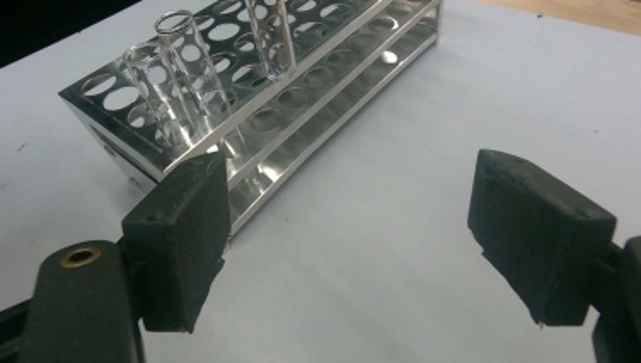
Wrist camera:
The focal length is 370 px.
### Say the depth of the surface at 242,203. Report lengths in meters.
0.209

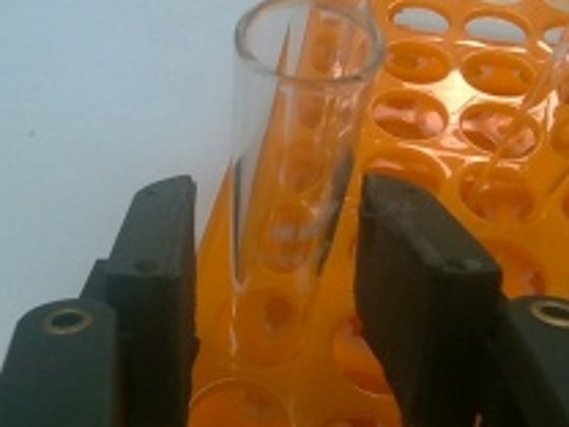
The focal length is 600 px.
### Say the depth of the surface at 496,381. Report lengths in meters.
0.073

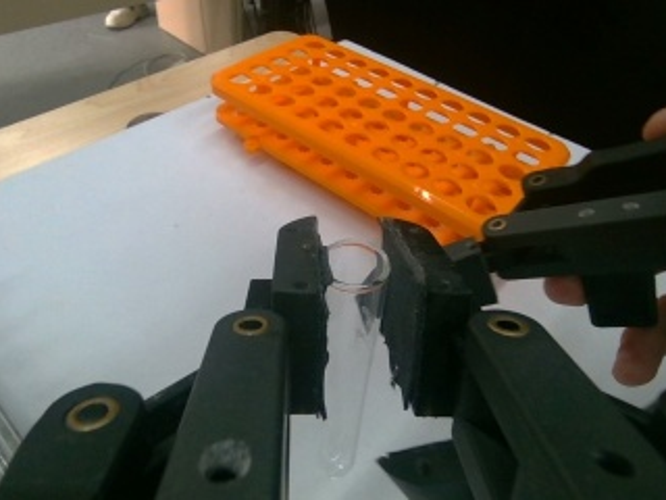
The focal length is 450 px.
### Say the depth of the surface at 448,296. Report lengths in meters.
0.080

